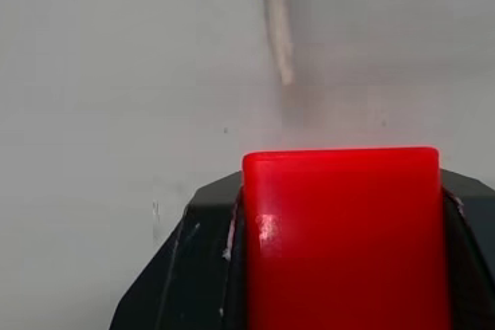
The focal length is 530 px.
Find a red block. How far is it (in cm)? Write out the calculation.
Location: (345, 258)
Edges: (247, 256), (443, 250)
Apparent size = √((443 - 247)² + (256 - 250)²) = 196 px
Real size ≈ 2.8 cm
Depth = focal length × real size / apparent size = 530 × 2.8 / 196 = 7.6 cm
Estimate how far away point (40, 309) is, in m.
0.10
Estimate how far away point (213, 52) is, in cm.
11.0
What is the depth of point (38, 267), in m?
0.10
